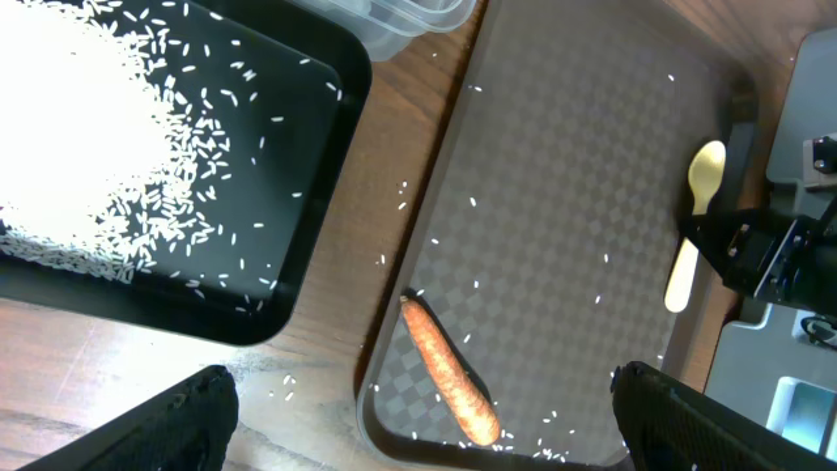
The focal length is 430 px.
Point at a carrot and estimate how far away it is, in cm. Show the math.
Position in the image: (466, 401)
Edge pixels: (404, 297), (491, 442)
Apparent span = √((491 - 404)² + (442 - 297)²) = 169 px
Real span ≈ 12.6 cm
Depth = focal length · real span / apparent span = 430 · 12.6 / 169 = 32.1 cm
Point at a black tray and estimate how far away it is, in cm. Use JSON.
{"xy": [603, 89], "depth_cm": 35.1}
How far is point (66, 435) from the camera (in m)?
0.24
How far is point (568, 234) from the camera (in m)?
0.35
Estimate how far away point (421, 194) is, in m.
0.30
